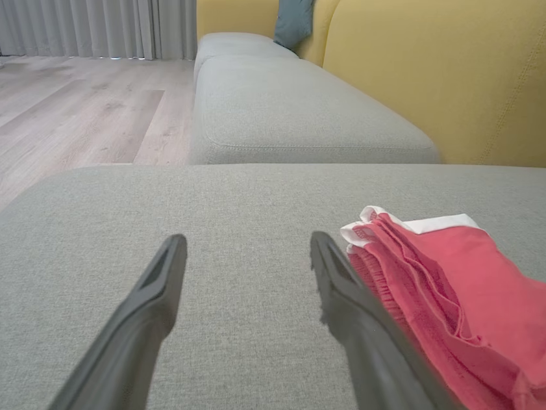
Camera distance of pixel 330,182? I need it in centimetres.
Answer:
Around 44.5 centimetres.
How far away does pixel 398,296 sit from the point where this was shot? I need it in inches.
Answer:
Estimated at 7.6 inches.
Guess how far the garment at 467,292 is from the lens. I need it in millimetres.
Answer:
It's about 228 millimetres away.
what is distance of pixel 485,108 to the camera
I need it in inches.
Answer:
The camera is 27.5 inches from pixel 485,108.
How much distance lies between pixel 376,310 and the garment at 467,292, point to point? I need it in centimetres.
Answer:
Roughly 19.3 centimetres in a straight line.
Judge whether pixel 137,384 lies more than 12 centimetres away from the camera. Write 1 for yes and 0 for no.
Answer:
0
